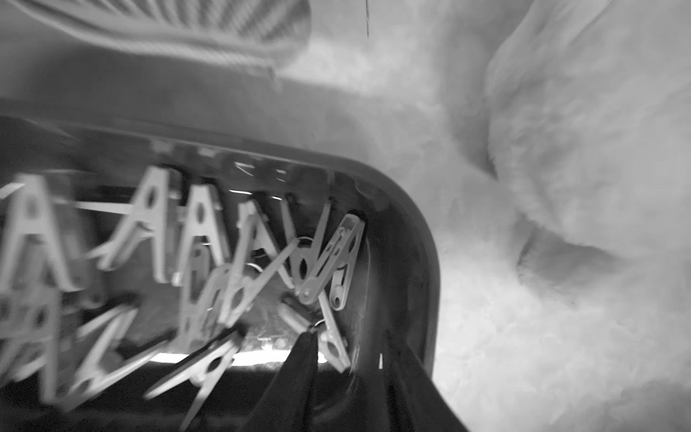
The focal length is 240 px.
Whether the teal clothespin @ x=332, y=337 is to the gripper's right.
No.

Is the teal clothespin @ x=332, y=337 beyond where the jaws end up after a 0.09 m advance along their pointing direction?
No.

